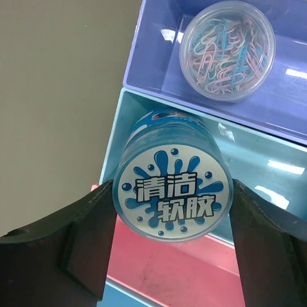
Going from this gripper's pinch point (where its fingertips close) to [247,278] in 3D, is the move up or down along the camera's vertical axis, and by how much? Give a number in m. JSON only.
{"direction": "down", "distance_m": 0.035}

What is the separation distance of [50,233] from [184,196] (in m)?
0.070

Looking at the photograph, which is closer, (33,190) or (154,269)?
(154,269)

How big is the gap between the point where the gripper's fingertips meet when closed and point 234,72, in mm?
85

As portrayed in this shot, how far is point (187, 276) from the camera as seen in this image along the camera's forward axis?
21.9cm

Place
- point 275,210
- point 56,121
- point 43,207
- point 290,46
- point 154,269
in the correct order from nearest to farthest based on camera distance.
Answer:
point 275,210, point 290,46, point 154,269, point 56,121, point 43,207

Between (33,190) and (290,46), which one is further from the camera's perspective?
(33,190)

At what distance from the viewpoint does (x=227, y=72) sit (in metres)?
0.162

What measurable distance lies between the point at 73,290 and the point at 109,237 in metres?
0.042

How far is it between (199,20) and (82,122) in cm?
16.0

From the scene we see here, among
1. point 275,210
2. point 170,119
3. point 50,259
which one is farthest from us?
point 170,119

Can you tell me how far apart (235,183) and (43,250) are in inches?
3.89

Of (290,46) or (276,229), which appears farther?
(290,46)

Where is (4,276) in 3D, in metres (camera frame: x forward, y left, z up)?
(0.057, 0.033, -0.027)

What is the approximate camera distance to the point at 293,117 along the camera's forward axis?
19.1 cm

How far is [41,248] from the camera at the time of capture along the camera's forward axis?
6.6 centimetres

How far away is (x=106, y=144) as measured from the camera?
26.2cm

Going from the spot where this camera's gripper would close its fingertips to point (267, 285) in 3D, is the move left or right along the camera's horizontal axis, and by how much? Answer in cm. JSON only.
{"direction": "right", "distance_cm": 2.7}

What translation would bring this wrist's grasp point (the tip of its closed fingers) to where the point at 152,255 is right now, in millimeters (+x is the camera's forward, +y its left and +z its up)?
(85, 13, -76)

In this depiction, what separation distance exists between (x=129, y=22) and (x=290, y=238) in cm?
22.5

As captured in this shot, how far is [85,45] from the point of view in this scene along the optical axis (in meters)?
0.248

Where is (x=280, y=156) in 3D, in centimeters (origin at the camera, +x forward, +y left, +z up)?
(20.0, -10.6, -0.2)

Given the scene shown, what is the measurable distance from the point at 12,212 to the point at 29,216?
0.096ft

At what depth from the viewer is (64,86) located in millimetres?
266

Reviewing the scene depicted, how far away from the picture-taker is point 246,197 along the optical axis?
10.9 cm

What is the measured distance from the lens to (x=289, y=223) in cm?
8.0

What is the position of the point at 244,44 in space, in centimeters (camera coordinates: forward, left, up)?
(15.5, -5.8, 7.0)
